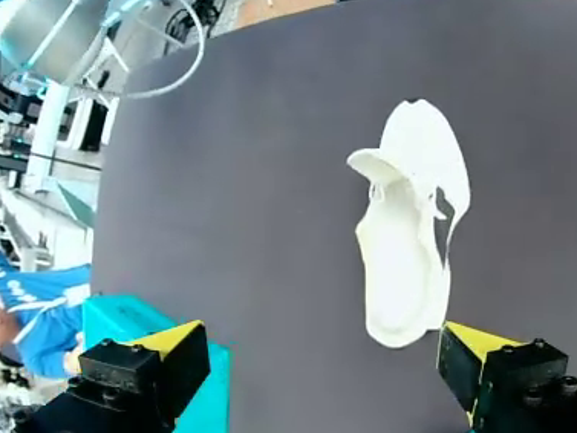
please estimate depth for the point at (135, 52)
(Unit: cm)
271.5 centimeters
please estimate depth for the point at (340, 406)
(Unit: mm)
414 millimeters
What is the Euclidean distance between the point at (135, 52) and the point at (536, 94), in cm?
340.3 centimeters
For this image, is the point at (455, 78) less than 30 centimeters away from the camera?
nope
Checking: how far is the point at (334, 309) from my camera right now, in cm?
43.8 centimeters
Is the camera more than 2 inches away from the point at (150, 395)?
yep
